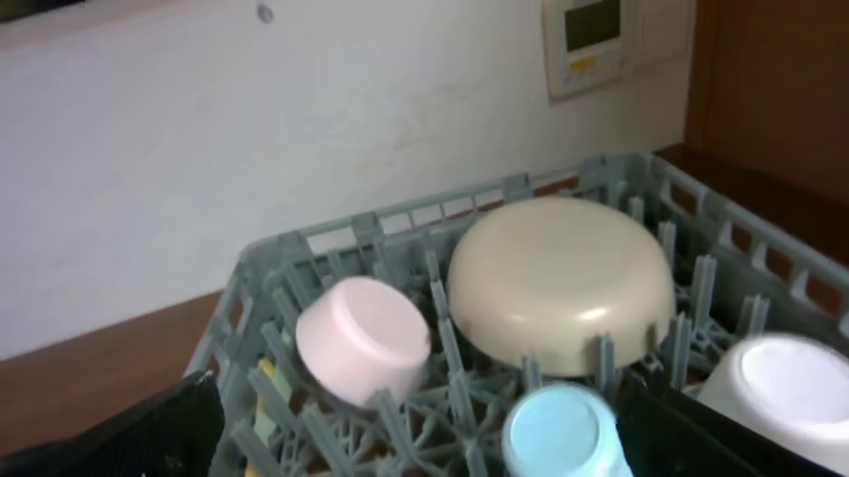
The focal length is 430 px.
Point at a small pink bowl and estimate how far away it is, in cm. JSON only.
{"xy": [361, 331], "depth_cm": 33.3}
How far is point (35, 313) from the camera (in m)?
0.61
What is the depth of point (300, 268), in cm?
55.3
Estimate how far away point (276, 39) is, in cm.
51.5
